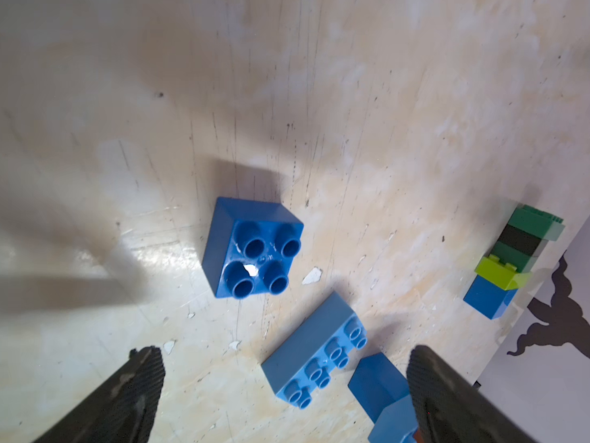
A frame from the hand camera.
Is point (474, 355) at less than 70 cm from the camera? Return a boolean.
True

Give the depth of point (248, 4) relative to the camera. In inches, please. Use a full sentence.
Looking through the camera, point (248, 4) is about 3.2 in away.

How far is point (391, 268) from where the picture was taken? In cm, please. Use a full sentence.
Point (391, 268) appears at a camera distance of 20.8 cm.

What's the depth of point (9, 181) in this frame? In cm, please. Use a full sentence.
The distance between the lens and point (9, 181) is 6.9 cm.

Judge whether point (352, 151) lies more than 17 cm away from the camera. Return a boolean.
False

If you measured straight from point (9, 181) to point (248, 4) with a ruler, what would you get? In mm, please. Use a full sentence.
A straight line from point (9, 181) to point (248, 4) would be 84 mm long.

